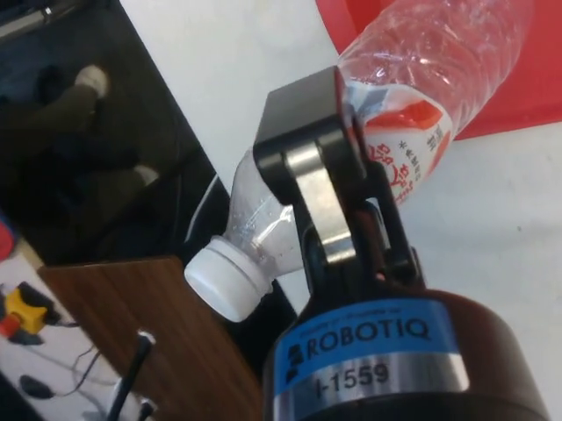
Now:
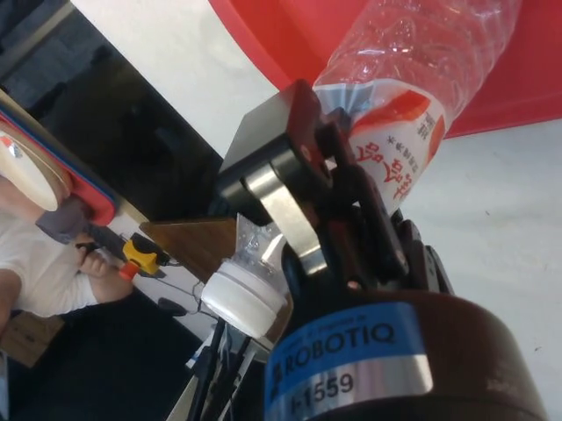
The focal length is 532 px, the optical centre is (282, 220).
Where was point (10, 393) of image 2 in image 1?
out of view
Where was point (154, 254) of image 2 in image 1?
[45, 309]
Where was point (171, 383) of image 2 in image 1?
out of view
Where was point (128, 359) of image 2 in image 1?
out of view
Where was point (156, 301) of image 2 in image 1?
[16, 379]
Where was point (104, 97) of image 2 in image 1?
[9, 138]
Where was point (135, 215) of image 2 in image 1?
[32, 258]
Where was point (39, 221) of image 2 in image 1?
out of view
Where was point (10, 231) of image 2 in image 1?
out of view
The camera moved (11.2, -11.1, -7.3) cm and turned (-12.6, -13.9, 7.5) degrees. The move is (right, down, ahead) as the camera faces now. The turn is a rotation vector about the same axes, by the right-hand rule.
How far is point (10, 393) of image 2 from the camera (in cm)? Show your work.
Same point in image 1: out of view, so can't triangulate
Estimated depth ≈ 312.3 cm
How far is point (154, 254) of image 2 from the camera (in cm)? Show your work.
Same point in image 1: (45, 309)
Lens distortion: small
Without the rotation = (45, 309) rotated by (12.6, 13.9, -7.5) degrees = (195, 208)
Parallax in y = 208 - 254 = -46 px
Pixels from centre = 208 - 220 = -12 px
Depth = (focal length · move down - pixels from centre · move ahead) / parallax = (532 · (-11.1) - (-12) · (-7.3)) / (-46) = (-5905.2 - 87.6) / (-46) = -5992.8 / (-46) = 130.3 cm
